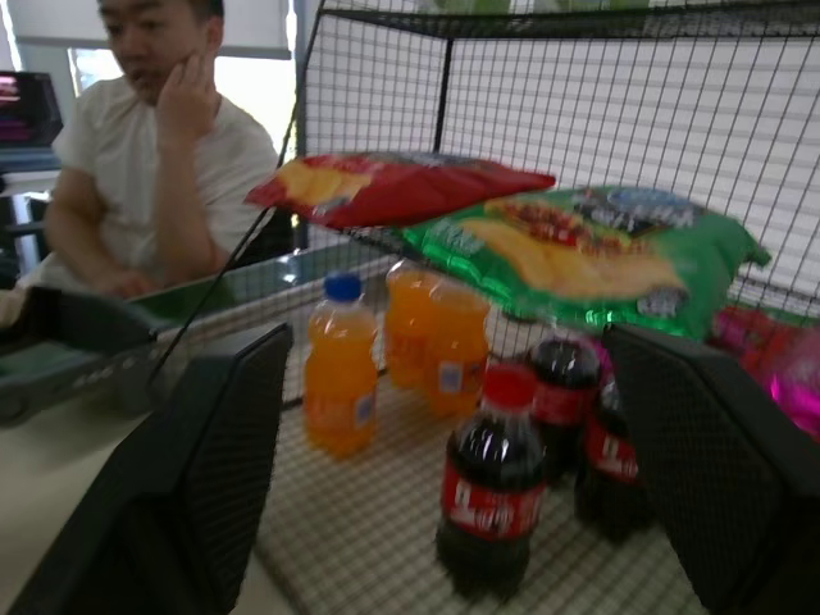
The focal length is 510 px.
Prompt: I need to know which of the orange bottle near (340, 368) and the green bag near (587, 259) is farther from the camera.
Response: orange bottle

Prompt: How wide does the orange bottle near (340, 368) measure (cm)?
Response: 5.5

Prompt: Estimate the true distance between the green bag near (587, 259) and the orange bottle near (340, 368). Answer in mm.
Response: 225

